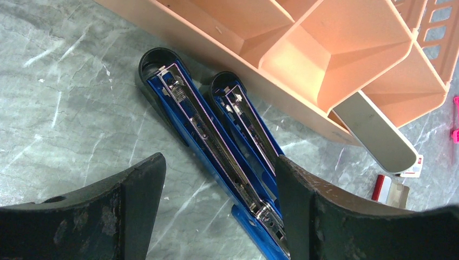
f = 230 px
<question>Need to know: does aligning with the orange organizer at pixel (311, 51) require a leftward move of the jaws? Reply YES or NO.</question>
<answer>NO.</answer>
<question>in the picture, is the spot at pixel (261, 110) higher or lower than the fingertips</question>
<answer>Higher.</answer>
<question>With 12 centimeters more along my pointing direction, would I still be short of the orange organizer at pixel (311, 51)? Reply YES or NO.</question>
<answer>NO.</answer>
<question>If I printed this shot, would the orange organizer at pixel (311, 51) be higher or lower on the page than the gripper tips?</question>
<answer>Higher.</answer>
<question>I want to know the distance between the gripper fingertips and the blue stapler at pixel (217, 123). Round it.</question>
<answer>3 centimeters.</answer>
